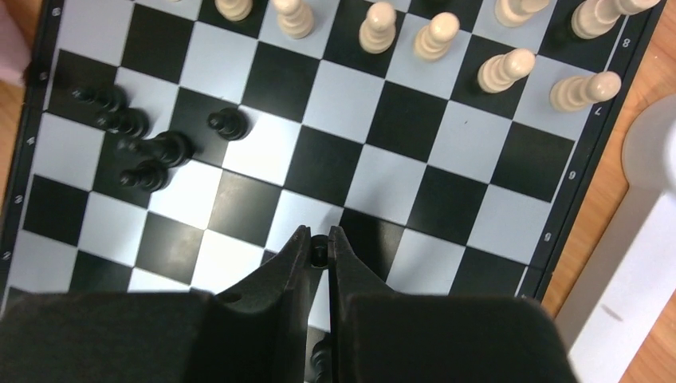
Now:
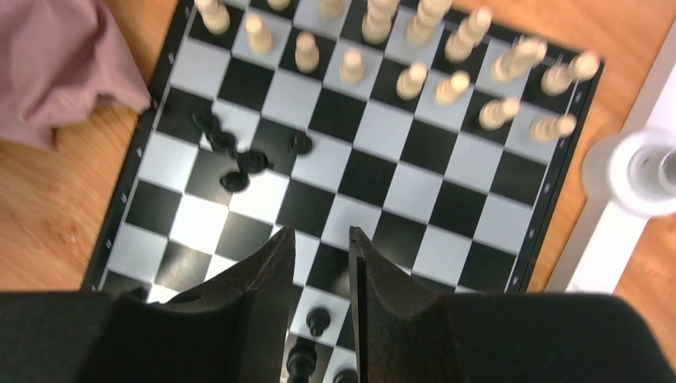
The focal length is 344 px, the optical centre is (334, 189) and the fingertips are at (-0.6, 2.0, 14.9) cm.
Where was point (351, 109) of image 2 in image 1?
[299, 72]
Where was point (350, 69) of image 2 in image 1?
[283, 11]
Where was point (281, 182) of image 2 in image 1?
[211, 175]
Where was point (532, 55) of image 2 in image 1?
out of view
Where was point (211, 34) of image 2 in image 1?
out of view
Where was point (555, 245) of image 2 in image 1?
[581, 249]
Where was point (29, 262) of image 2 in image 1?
out of view
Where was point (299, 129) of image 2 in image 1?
[231, 102]
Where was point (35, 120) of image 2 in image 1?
out of view
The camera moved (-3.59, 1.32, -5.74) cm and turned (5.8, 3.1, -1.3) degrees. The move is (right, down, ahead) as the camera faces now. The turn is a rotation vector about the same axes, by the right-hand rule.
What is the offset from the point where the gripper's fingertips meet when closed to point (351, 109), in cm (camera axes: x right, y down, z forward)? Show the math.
Match in image 1: (299, 72)
Lens distortion: small
Corrected for the turn = (299, 72) rotated by (-5.8, -3.1, 1.3) degrees = (284, 108)
Shift in x = 284 - 351 = -67 px
Pixels from centre = 284 - 334 = -50 px
Depth = (focal length × move right - pixels from centre × move ahead) / shift = (344 × (-3.59) - (-50) × (-5.74)) / (-67) = (-1234.96 - 287) / (-67) = -1521.96 / (-67) = 22.7 cm
Right of the camera = (x - centre x) × depth / focal length = (351 - 334) × 22.7 / 344 = 1.1 cm
Down from the camera = (y - centre y) × depth / focal length = (109 - 189) × 22.7 / 344 = -5.3 cm
From the fingertips = (right, down, depth) - fingertips = (1.1, -5.3, 22.7) - (-0.6, 2.0, 14.9) = (1.7, -7.3, 7.8) cm
If I closed now, would that point be between the fingertips? no
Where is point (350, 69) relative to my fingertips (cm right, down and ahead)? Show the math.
Match in image 1: (283, 11)
Lens distortion: small
Corrected for the turn = (283, 11) rotated by (-5.8, -3.1, 1.3) degrees = (270, 50)
Shift in x = 270 - 350 = -80 px
Pixels from centre = 270 - 334 = -64 px
Depth = (focal length × move right - pixels from centre × move ahead) / shift = (344 × (-3.59) - (-64) × (-5.74)) / (-80) = (-1234.96 - 367.36) / (-80) = -1602.32 / (-80) = 20.0 cm
Right of the camera = (x - centre x) × depth / focal length = (350 - 334) × 20.0 / 344 = 0.9 cm
Down from the camera = (y - centre y) × depth / focal length = (69 - 189) × 20.0 / 344 = -7.0 cm
From the fingertips = (right, down, depth) - fingertips = (0.9, -7.0, 20.0) - (-0.6, 2.0, 14.9) = (1.5, -9.0, 5.1) cm
If I closed now, would that point be between the fingertips? no
